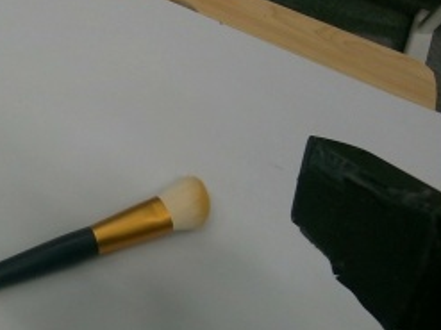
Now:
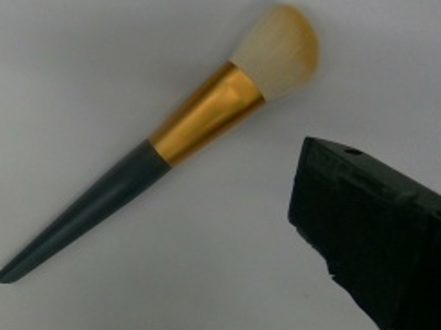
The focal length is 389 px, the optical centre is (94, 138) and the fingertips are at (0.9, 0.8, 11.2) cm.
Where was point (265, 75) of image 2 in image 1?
[175, 208]
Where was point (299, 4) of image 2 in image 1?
[200, 177]
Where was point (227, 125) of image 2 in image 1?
[145, 234]
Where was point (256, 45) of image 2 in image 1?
[173, 190]
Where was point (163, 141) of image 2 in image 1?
[100, 229]
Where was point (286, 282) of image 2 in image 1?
out of view
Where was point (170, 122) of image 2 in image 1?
[107, 220]
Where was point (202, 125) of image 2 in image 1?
[129, 227]
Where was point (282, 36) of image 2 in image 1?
[189, 188]
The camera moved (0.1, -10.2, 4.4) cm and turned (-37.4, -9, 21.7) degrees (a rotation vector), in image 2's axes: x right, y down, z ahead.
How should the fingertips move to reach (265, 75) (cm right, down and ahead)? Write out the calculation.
Same point in image 1: (175, 208)
Lens distortion: small
With the camera's turn undone = (175, 208) rotated by (37.4, 9, -21.7) degrees = (228, -118)
Parallax in y = -118 − 75 = -193 px
Pixels from centre = -118 − 138 = -256 px
Depth = (focal length × move down − pixels from centre × move ahead) / parallax = (389 × (-10.2) − (-256) × 4.4) / (-193) = (-3967.8 − (-1126.4)) / (-193) = -2841.4 / (-193) = 14.7 cm
Right of the camera = (x − centre x) × depth / focal length = (265 − 94) × 14.7 / 389 = 6.5 cm
Down from the camera = (y − centre y) × depth / focal length = (75 − 138) × 14.7 / 389 = -2.4 cm
From the fingertips = (right, down, depth) − fingertips = (6.5, -2.4, 14.7) − (0.9, 0.8, 11.2) = (5.6, -3.2, 3.5) cm
Between the fingers? no
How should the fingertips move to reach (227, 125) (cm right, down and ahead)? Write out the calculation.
Same point in image 1: (145, 234)
Lens distortion: small
With the camera's turn undone = (145, 234) rotated by (37.4, 9, -21.7) degrees = (200, -70)
Parallax in y = -70 − 125 = -195 px
Pixels from centre = -70 − 138 = -208 px
Depth = (focal length × move down − pixels from centre × move ahead) / parallax = (389 × (-10.2) − (-208) × 4.4) / (-195) = (-3967.8 − (-915.2)) / (-195) = -3052.6 / (-195) = 15.7 cm
Right of the camera = (x − centre x) × depth / focal length = (227 − 94) × 15.7 / 389 = 5.4 cm
Down from the camera = (y − centre y) × depth / focal length = (125 − 138) × 15.7 / 389 = -0.5 cm
From the fingertips = (right, down, depth) − fingertips = (5.4, -0.5, 15.7) − (0.9, 0.8, 11.2) = (4.5, -1.3, 4.5) cm
Between the fingers? no
